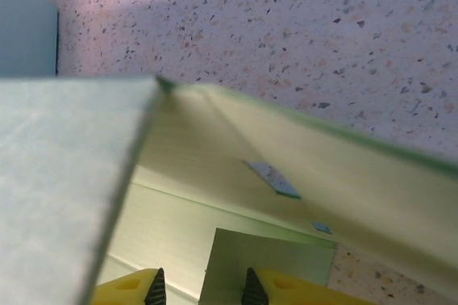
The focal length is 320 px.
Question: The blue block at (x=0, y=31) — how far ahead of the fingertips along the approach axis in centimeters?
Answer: 12.0 centimetres

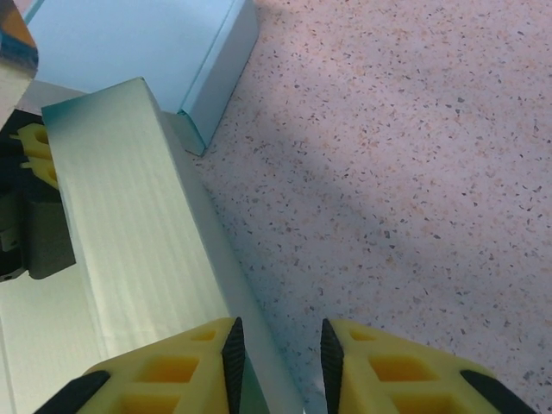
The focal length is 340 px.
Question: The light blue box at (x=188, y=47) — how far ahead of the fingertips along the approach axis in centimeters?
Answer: 16.4 centimetres

